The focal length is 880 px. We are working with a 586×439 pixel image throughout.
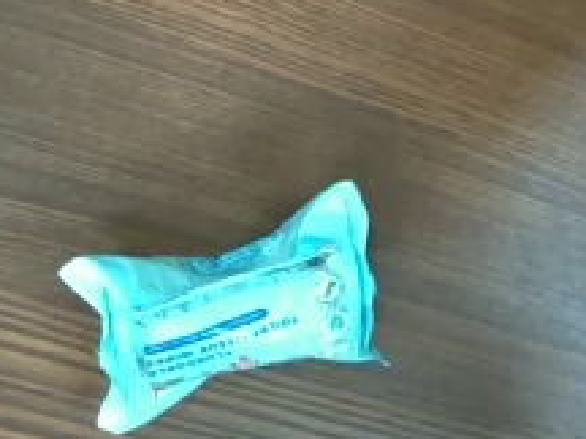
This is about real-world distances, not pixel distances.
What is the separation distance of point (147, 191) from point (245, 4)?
8.8cm

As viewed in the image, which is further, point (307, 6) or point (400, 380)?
point (400, 380)

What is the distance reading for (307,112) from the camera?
37.9cm

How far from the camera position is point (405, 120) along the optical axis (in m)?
0.395

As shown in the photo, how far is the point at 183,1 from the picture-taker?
35.3cm

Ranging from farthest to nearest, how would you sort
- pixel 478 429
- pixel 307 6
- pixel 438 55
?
pixel 478 429, pixel 438 55, pixel 307 6

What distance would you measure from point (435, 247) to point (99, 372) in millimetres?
160

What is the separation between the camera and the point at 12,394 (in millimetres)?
357

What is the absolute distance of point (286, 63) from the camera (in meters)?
0.372

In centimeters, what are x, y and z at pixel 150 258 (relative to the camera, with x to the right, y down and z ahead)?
(-5.6, 1.5, 34.2)

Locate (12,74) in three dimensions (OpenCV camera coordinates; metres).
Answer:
(-0.110, -0.057, 0.336)

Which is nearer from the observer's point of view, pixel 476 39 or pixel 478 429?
pixel 476 39

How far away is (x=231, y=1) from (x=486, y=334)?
7.77 inches

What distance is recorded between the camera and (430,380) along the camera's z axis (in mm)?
421

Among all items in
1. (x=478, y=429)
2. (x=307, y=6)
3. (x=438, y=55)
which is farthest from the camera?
(x=478, y=429)

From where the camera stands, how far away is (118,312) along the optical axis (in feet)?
1.073

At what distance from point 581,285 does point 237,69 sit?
20.3 centimetres

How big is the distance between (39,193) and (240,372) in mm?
117

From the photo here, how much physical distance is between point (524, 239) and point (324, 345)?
4.96 inches

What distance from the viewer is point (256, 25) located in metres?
0.365

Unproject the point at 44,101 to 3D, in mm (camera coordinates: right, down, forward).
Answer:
(-99, -47, 342)

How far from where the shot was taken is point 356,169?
15.38 inches
